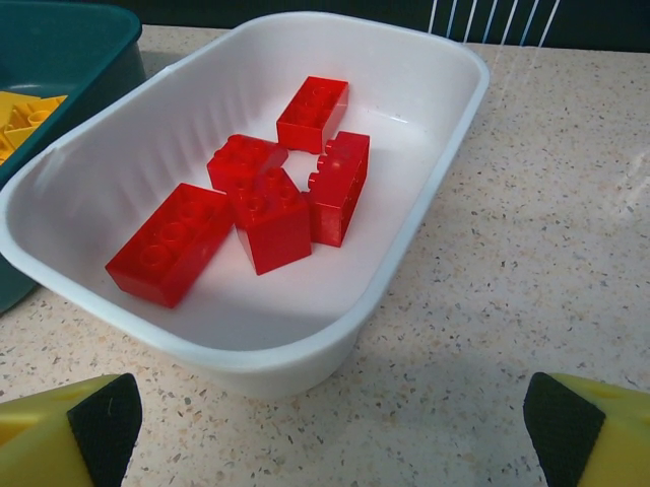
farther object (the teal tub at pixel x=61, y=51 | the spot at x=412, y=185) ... teal tub at pixel x=61, y=51
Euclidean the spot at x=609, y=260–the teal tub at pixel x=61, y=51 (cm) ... 41
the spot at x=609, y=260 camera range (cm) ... 22
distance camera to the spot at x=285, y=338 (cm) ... 19
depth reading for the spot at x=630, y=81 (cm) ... 35
